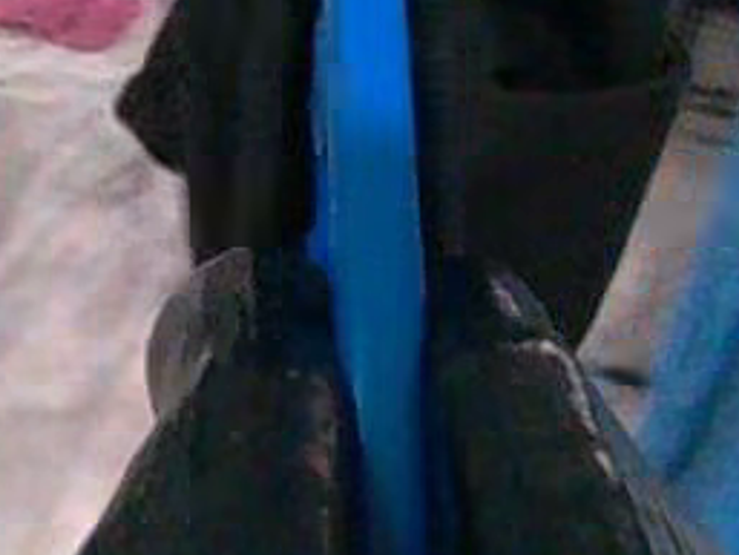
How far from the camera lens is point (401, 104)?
87 mm

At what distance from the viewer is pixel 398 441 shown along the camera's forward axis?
73 millimetres

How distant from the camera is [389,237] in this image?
0.262ft

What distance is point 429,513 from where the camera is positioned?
0.071 m

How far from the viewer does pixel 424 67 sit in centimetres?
9.5

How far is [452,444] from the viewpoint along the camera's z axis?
7.0 cm

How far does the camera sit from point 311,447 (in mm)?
66

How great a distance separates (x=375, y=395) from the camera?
7.4 centimetres

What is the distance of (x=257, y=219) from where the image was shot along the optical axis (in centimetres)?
10.8
